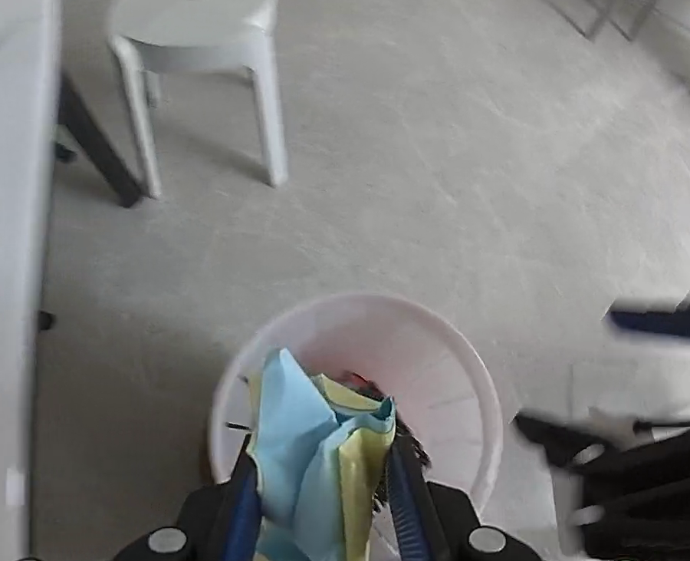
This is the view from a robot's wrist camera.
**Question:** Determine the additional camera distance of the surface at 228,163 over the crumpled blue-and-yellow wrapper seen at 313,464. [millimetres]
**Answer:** approx. 953 millimeters

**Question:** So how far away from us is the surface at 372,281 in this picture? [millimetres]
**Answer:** approx. 1003 millimeters

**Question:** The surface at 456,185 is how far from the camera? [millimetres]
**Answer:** approx. 1117 millimeters

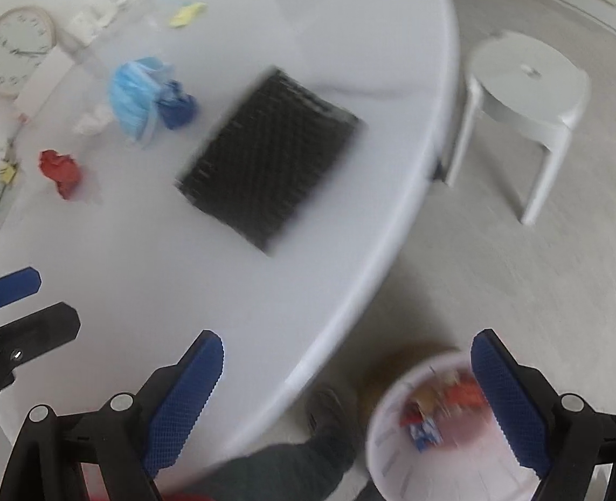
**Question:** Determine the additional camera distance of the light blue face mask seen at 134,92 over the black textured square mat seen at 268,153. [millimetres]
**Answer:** approx. 85 millimeters

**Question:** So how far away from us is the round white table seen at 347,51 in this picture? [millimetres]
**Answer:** approx. 267 millimeters

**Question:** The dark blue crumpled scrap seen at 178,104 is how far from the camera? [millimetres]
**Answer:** approx. 291 millimeters

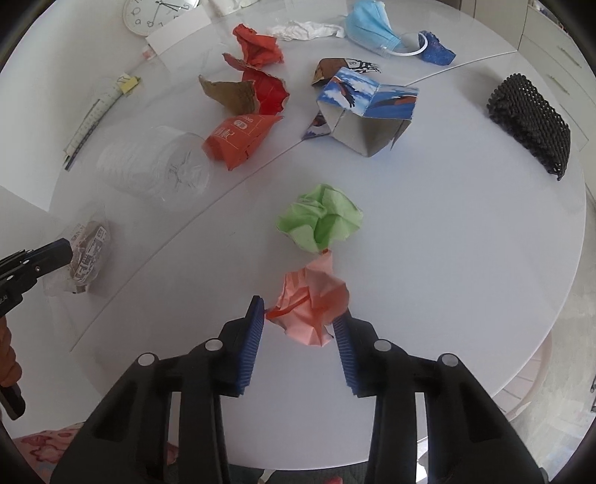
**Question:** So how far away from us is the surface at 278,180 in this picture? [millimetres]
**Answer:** approx. 164 millimeters

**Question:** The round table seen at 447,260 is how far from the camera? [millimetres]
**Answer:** approx. 122 millimeters

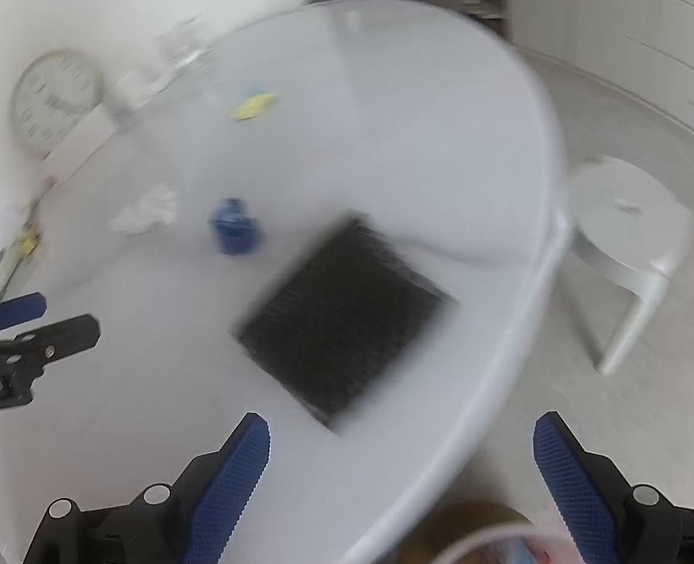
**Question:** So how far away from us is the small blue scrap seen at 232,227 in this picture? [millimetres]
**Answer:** approx. 320 millimeters

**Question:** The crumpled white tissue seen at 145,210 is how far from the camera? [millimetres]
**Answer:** approx. 406 millimeters

